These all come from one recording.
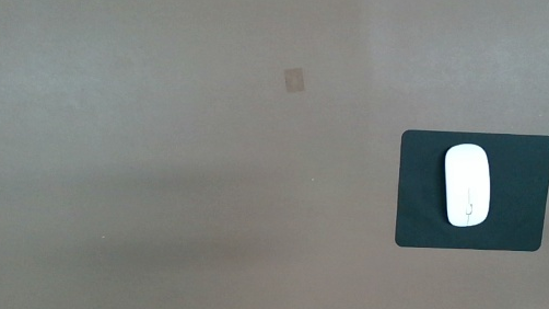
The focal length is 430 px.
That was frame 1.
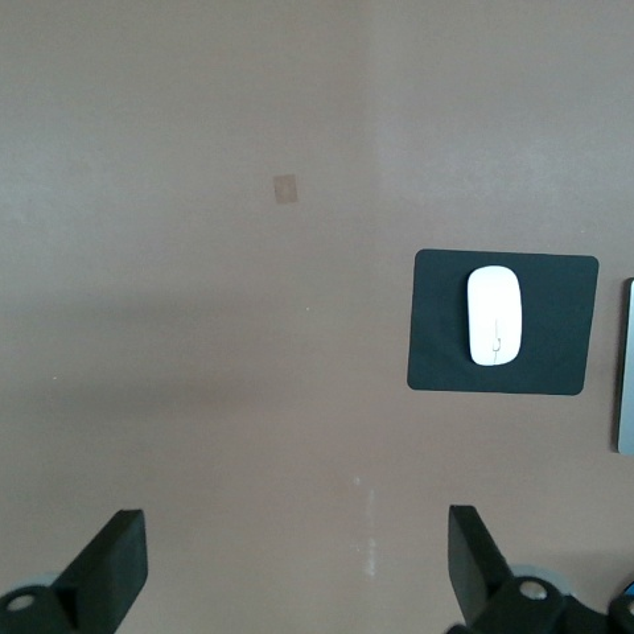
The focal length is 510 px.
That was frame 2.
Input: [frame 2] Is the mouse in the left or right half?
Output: right
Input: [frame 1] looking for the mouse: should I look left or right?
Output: right
